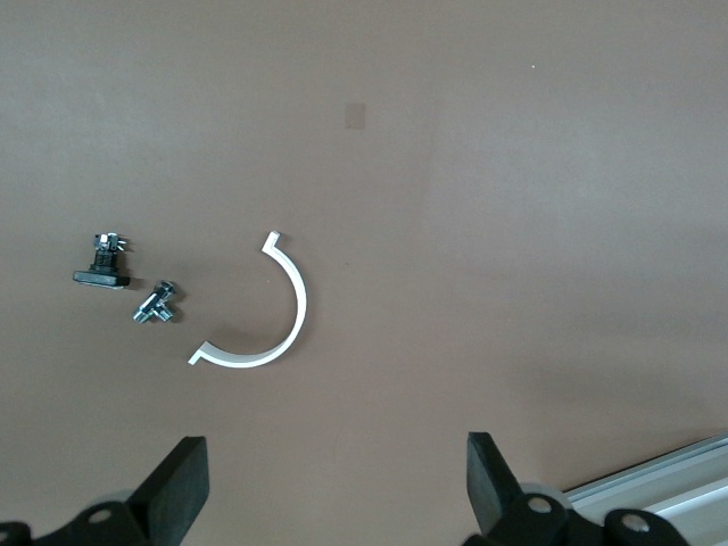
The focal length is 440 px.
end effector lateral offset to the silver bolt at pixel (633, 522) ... Right 6.8 cm.
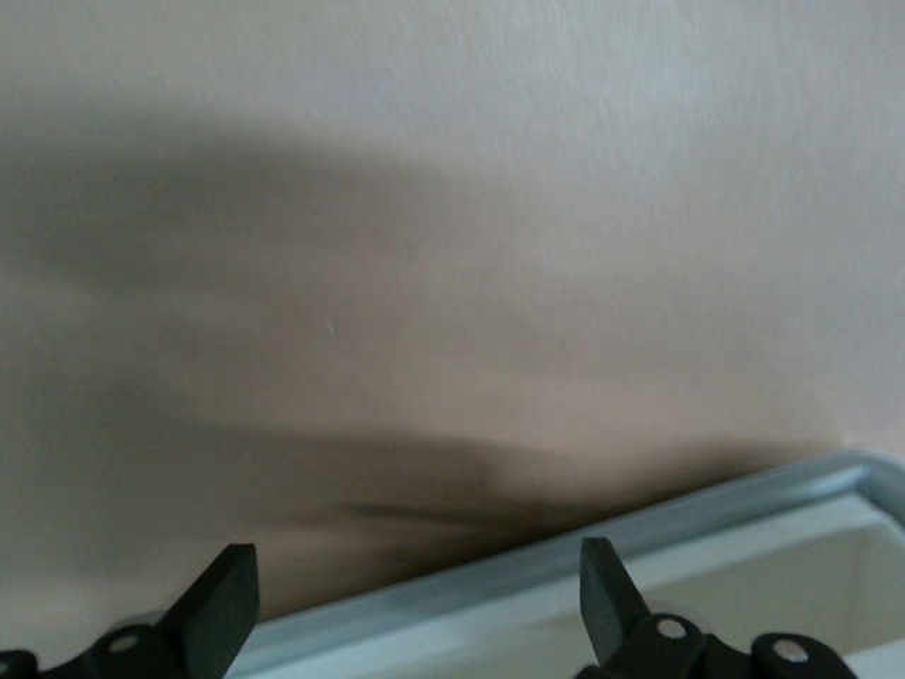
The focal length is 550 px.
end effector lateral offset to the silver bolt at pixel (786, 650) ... Right 6.8 cm.
